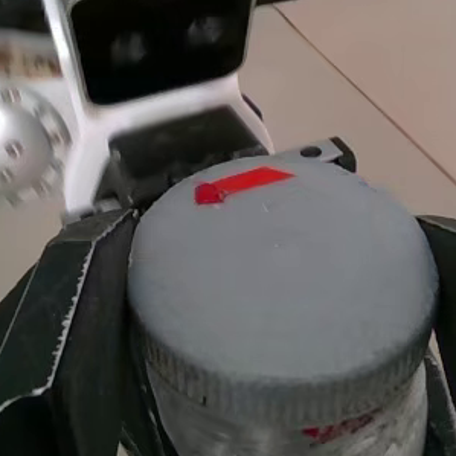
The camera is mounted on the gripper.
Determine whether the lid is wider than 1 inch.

yes

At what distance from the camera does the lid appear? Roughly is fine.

about 3 inches

